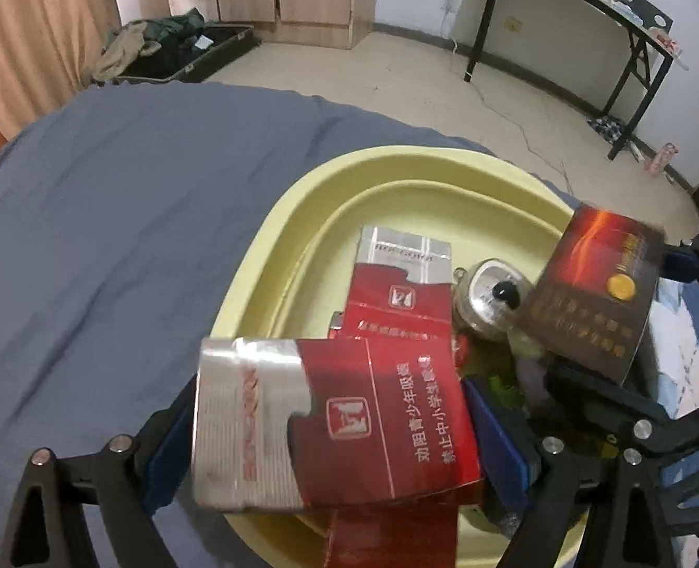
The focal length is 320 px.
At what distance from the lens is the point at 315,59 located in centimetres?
115.8

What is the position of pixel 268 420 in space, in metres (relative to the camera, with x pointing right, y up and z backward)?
(-0.022, -0.038, -0.082)

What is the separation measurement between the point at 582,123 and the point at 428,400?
6.352 ft

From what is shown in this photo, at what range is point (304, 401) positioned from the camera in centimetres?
8.7

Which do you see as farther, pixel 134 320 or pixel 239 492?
pixel 134 320

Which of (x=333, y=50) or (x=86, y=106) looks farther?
(x=333, y=50)

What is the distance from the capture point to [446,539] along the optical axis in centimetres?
8.5

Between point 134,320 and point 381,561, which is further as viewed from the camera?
point 134,320

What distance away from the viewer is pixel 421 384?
97 millimetres

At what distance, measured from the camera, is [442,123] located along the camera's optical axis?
1.031 meters

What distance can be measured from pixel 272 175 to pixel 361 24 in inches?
59.71

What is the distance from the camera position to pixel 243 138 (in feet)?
0.748

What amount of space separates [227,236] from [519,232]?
0.191 meters

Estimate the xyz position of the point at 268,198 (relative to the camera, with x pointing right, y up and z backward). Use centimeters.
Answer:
(-5.4, 5.7, -20.6)

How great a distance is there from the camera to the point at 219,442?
0.244 feet

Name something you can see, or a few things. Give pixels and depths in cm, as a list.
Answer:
- yellow basin (285, 218): 15.6 cm

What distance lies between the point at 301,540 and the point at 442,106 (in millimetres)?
1318

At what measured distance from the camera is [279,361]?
0.307ft
